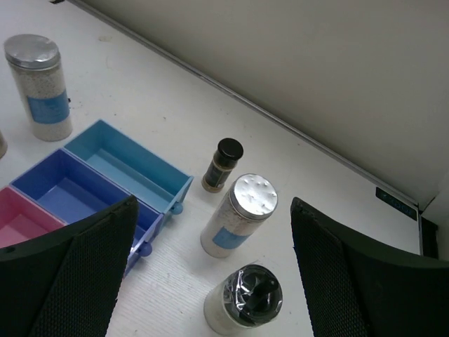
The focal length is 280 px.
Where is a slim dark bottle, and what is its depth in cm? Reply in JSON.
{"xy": [228, 154], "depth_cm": 40.6}
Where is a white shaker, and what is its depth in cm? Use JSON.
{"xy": [248, 203], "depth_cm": 31.4}
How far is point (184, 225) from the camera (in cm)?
43.5
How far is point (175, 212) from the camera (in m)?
0.400
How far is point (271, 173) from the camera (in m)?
0.556
